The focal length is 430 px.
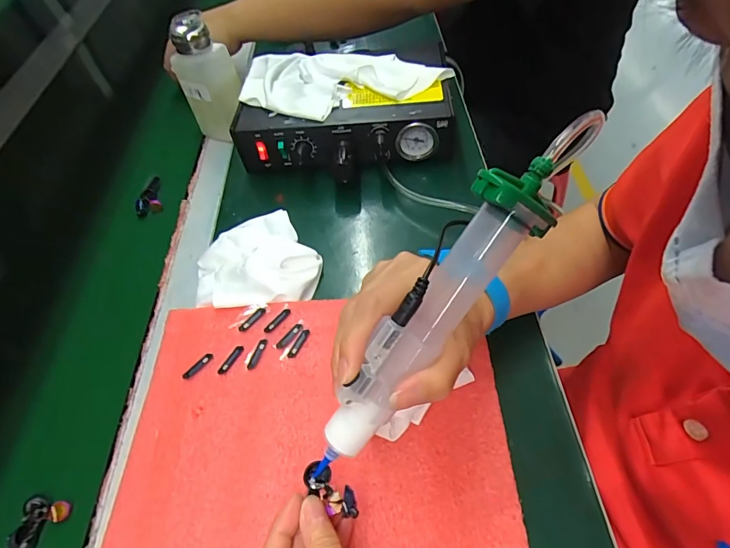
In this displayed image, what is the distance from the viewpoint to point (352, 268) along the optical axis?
15.88 inches

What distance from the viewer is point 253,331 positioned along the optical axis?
1.164 ft

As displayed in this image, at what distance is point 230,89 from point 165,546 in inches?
18.00

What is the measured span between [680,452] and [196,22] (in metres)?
0.57

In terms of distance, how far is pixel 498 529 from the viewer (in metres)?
0.26

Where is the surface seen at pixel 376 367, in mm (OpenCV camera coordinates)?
(6, 48, 217)

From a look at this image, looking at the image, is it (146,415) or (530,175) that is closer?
(530,175)

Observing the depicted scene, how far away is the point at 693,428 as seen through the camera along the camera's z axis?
23.1cm

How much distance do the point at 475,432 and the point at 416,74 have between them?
1.213 feet

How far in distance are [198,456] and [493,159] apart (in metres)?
0.69

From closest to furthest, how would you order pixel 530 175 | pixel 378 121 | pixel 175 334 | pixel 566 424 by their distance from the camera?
pixel 530 175 < pixel 566 424 < pixel 175 334 < pixel 378 121

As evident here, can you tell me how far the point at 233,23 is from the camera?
1.770ft

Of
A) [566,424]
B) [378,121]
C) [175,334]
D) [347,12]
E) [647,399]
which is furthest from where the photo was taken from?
[347,12]

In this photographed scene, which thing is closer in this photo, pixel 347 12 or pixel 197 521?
pixel 197 521

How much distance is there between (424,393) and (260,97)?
0.38 m

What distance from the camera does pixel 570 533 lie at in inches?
10.43

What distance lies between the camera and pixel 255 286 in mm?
371

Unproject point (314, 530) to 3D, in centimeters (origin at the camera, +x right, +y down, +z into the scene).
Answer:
(-2.7, 14.0, 23.1)

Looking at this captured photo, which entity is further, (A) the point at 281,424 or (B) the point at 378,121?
(B) the point at 378,121

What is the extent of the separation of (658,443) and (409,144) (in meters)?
0.34

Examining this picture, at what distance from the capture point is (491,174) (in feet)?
0.60

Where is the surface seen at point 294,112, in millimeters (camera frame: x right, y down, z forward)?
(-73, -168, 449)

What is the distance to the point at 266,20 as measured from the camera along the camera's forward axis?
556 mm
